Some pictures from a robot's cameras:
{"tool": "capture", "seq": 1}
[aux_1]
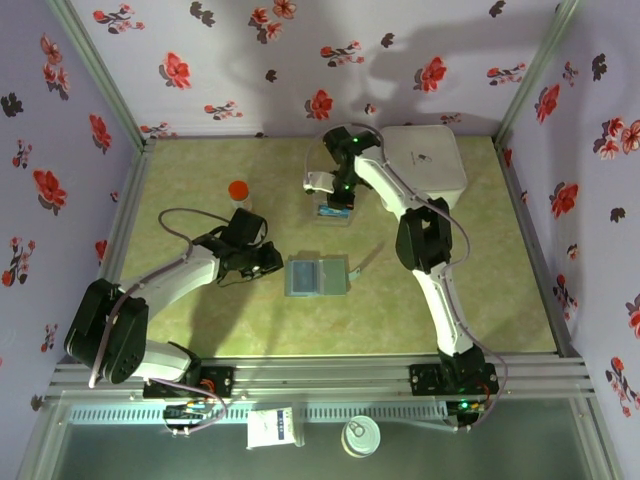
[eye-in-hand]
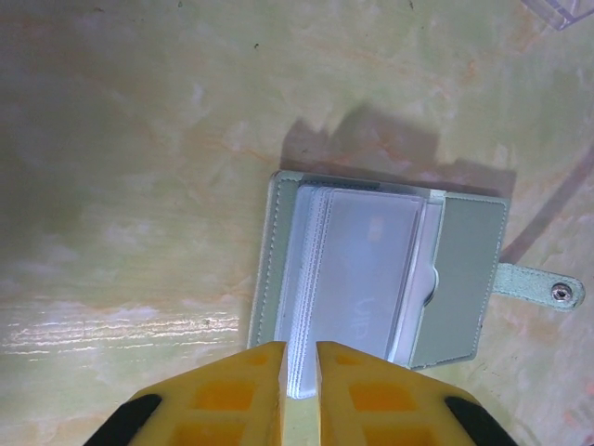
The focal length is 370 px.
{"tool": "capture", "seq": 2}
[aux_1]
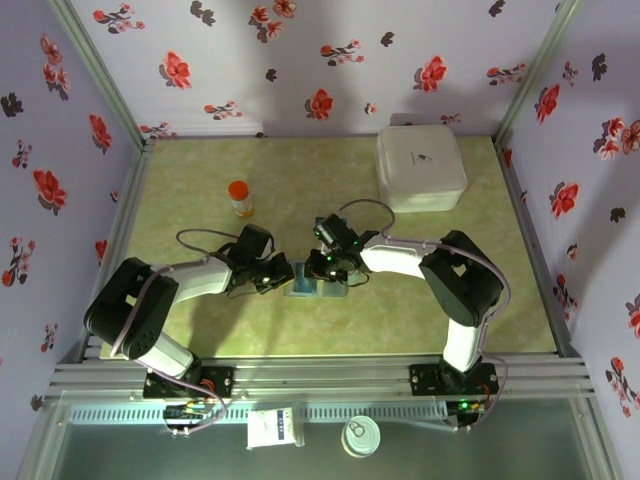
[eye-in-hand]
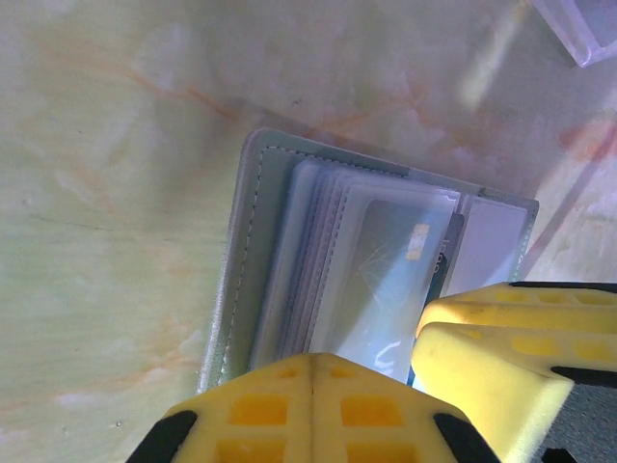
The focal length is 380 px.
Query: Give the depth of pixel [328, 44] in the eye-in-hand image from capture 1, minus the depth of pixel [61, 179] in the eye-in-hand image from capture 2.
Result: 85 mm
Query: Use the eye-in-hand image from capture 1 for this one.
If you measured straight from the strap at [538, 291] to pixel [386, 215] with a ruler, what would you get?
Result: 135 mm
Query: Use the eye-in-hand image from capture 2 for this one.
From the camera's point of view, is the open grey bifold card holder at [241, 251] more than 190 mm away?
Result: no
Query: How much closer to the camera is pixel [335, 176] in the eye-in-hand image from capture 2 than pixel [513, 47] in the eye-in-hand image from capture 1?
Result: 114 mm
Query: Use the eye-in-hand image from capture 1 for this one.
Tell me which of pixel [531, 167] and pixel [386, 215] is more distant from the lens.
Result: pixel [531, 167]
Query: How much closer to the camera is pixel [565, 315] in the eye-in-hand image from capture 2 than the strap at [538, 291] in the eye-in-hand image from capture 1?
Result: 115 mm
